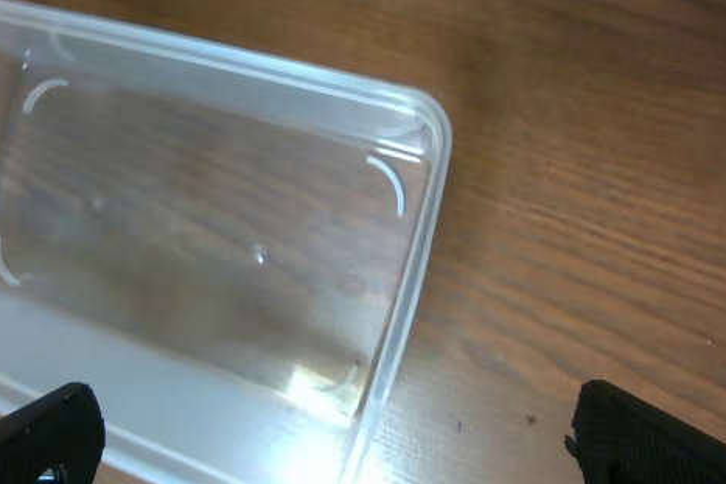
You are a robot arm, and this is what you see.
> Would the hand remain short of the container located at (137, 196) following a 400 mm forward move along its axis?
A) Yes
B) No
B) No
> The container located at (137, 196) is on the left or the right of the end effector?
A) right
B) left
B) left
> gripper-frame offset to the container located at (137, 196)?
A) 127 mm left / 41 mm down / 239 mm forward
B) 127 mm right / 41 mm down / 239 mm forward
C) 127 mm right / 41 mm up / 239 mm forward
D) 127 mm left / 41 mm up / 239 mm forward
A) 127 mm left / 41 mm down / 239 mm forward
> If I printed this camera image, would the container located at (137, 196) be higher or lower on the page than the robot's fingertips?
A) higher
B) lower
A) higher
